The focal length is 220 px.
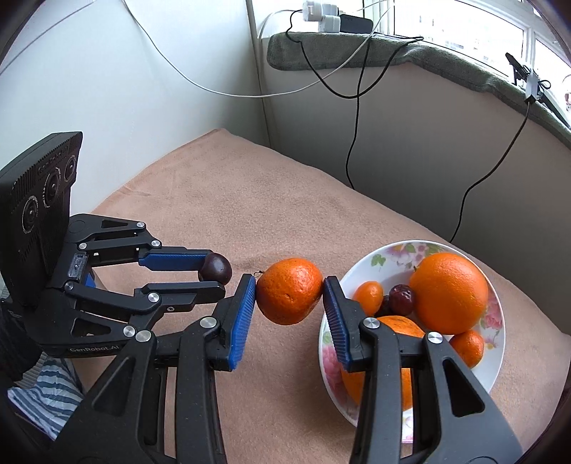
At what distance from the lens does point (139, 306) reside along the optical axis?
99mm

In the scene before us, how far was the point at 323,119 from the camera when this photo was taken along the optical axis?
1.312ft

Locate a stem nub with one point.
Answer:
[259,273]

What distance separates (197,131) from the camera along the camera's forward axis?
41.7 centimetres

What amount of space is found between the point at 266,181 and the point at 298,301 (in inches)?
8.88

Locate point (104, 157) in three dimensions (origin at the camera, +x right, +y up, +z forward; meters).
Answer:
(-0.332, 0.122, 0.283)

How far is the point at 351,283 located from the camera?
171 millimetres

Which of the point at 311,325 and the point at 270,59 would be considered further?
the point at 270,59

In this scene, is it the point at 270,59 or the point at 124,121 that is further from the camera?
the point at 270,59

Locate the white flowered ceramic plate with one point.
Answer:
(387,255)

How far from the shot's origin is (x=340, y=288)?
104mm

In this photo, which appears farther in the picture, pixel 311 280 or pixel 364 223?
pixel 364 223

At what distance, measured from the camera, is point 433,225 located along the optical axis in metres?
0.353

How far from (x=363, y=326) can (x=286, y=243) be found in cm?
16.3

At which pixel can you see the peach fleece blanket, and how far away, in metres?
[250, 200], 0.283 metres

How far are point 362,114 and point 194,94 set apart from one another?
12.89 inches

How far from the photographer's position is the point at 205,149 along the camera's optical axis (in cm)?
39.0

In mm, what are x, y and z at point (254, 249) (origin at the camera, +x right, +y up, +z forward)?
(-35, -26, 235)

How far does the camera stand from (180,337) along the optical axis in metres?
0.066

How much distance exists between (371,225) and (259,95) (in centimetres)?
43.7
